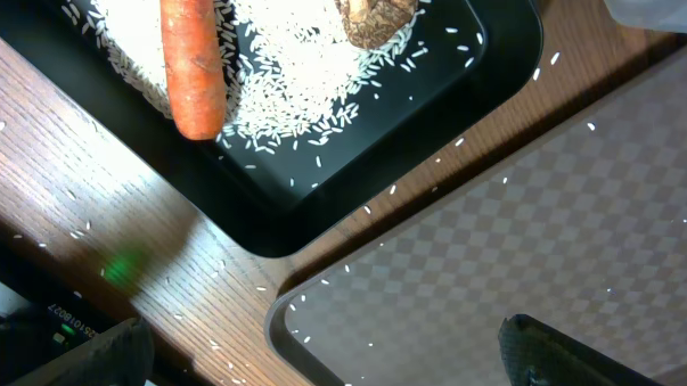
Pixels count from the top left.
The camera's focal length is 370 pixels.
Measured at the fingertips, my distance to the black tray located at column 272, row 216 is 15.3 cm.
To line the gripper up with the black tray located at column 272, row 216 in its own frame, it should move 3.5 cm left and 4.1 cm down.
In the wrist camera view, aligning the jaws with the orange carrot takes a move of 6.4 cm left and 5.3 cm up.
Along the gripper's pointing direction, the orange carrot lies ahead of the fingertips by 11.8 cm.
